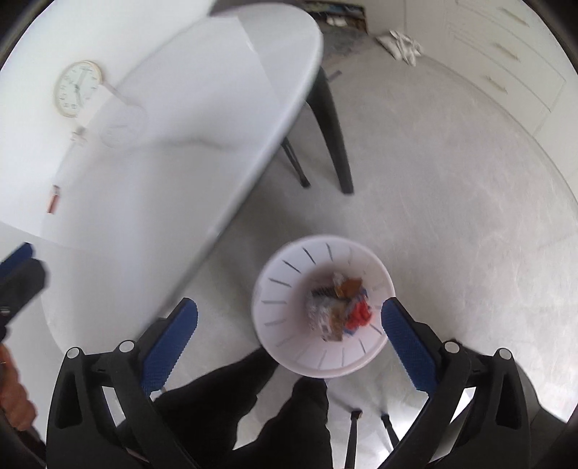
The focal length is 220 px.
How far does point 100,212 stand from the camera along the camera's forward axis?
10.65 inches

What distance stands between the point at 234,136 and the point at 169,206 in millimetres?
101

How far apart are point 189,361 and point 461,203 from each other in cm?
154.0

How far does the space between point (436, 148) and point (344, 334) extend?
3.292ft

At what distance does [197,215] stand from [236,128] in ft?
0.336

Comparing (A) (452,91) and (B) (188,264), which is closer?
(B) (188,264)

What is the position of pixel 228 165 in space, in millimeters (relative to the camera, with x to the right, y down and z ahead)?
(-59, -71, 203)

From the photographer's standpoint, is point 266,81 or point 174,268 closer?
point 174,268

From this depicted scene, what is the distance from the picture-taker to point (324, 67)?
123.8 centimetres

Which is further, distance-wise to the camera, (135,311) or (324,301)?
(324,301)

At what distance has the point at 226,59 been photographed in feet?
0.932

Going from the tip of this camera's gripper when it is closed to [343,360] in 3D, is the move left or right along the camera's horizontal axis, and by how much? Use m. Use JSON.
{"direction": "right", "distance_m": 0.102}

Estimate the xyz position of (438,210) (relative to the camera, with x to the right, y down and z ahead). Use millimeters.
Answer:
(661, -122, 815)

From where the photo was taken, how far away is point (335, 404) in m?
0.729

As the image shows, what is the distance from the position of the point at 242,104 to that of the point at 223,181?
0.355ft

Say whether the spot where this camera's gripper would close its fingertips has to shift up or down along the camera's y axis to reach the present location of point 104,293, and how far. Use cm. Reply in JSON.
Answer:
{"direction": "down", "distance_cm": 3.9}

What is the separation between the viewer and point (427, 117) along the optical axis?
3.063ft

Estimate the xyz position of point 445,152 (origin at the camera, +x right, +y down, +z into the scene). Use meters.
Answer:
(0.794, -0.433, 0.862)

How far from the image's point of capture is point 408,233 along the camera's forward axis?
0.834 m

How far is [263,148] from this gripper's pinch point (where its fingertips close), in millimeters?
141

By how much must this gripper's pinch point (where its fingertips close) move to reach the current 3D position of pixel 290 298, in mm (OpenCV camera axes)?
(5, 110, 392)

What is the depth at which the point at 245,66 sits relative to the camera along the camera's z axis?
0.837ft

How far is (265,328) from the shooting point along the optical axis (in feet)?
1.302

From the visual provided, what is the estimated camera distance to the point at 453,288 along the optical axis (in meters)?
0.716

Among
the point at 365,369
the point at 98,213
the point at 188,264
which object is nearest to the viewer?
the point at 188,264

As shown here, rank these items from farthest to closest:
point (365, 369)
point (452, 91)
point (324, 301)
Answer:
point (452, 91) → point (365, 369) → point (324, 301)

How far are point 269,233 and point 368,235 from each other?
0.438 m
